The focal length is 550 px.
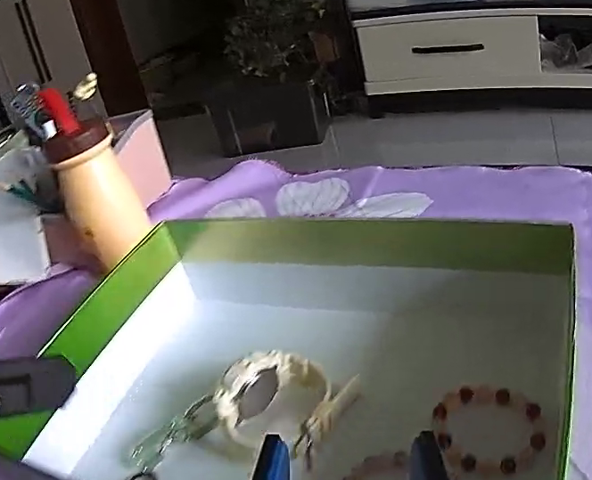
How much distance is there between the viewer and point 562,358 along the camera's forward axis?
0.278 meters

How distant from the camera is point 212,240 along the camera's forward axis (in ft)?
1.247

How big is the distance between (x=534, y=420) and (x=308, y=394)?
126 mm

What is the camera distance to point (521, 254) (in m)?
0.288

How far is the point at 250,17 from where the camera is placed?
1930mm

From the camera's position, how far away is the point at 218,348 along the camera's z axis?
1.205 ft

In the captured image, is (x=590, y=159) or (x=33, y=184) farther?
(x=590, y=159)

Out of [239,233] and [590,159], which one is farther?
[590,159]

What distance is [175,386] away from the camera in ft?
1.136

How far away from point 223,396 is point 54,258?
0.346 metres

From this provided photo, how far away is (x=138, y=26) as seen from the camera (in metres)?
3.040

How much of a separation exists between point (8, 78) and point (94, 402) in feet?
10.236

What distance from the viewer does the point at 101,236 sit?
1.556ft

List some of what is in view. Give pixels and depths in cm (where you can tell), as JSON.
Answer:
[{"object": "green box", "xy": [567, 356]}, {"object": "red-and-pale bead bracelet", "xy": [491, 432]}, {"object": "cream watch", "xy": [264, 405], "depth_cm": 30.4}]

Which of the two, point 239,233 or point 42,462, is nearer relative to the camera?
point 42,462

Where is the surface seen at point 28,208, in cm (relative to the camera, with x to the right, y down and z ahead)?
(-27.8, -3.9, 52.3)

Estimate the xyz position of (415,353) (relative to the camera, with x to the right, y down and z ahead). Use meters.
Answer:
(0.070, 0.067, 0.316)

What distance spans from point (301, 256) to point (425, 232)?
86 mm
